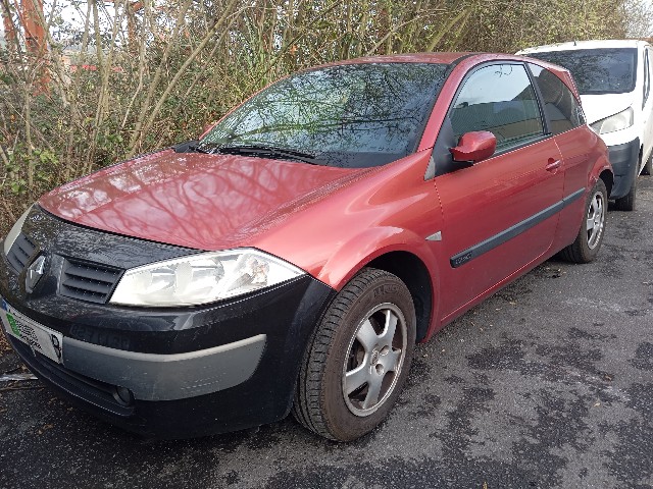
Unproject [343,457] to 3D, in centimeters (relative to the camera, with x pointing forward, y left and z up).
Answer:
(225, -7, -83)

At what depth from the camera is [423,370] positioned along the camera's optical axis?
9.60ft

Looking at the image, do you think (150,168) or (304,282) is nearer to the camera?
(304,282)

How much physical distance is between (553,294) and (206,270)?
2761mm

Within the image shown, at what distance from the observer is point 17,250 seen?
2.34 m

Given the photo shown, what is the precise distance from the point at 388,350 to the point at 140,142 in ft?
10.0

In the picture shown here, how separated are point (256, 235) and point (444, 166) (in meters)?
1.05

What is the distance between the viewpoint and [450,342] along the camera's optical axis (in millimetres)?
3213

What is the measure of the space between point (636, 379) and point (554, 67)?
228cm

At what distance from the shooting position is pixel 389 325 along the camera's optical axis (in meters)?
2.41

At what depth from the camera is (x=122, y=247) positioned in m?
2.00

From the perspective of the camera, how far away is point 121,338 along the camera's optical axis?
1.86 meters

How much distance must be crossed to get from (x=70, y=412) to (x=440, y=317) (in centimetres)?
171

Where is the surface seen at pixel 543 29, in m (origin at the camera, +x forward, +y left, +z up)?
(9.05, -3.38, 3.36)

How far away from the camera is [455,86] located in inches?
113

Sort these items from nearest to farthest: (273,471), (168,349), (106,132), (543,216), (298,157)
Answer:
(168,349), (273,471), (298,157), (543,216), (106,132)

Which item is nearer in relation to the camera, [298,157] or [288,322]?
[288,322]

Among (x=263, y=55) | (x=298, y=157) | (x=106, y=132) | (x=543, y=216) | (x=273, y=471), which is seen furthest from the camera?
(x=263, y=55)

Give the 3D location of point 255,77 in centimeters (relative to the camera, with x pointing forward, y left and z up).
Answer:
(569, 69, 163)

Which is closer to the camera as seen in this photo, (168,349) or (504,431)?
(168,349)

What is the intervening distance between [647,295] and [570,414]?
1.73 meters

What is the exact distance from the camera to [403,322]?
2.48m

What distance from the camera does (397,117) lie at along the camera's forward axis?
9.07 ft
